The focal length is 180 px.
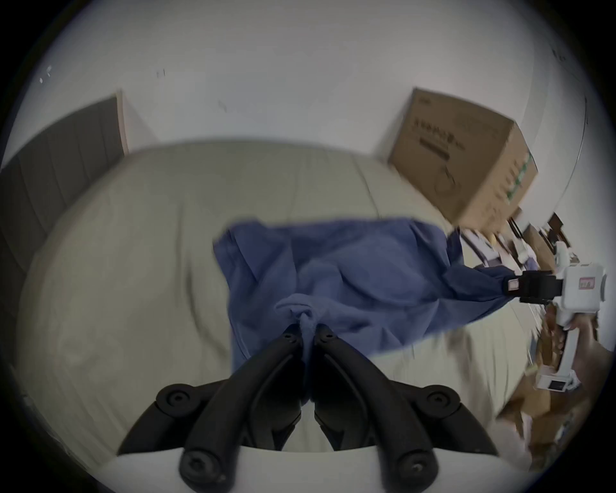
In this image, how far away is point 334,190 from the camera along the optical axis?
45.5cm

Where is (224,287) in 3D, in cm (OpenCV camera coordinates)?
(-11.0, 5.3, 22.1)

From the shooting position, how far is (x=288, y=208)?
362 millimetres

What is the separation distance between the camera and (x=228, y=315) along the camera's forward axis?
19.3cm

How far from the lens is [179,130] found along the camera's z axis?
640 millimetres

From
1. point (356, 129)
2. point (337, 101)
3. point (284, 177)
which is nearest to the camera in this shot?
point (284, 177)

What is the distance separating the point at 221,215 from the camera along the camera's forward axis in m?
0.311

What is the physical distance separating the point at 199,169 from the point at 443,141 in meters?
0.933

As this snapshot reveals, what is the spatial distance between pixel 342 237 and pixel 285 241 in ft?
0.344

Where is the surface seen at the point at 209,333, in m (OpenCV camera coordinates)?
(-0.115, 0.100, 0.177)

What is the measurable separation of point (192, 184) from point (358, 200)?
1.360 ft

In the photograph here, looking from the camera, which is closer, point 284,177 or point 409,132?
point 284,177

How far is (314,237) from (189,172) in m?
0.393

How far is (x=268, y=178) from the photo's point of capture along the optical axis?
1.416 ft

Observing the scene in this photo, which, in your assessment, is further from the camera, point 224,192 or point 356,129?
point 356,129

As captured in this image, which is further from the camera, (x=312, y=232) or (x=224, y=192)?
(x=224, y=192)

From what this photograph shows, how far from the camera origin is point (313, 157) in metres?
0.598

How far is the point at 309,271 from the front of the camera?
0.792 feet

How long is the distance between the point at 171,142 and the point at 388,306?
948mm

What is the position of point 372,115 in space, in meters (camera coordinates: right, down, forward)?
(0.340, -0.696, 0.759)

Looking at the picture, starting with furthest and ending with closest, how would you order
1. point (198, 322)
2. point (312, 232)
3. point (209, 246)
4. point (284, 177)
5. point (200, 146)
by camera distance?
1. point (200, 146)
2. point (284, 177)
3. point (312, 232)
4. point (209, 246)
5. point (198, 322)

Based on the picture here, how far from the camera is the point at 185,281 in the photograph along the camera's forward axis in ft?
0.693

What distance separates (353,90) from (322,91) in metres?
0.158
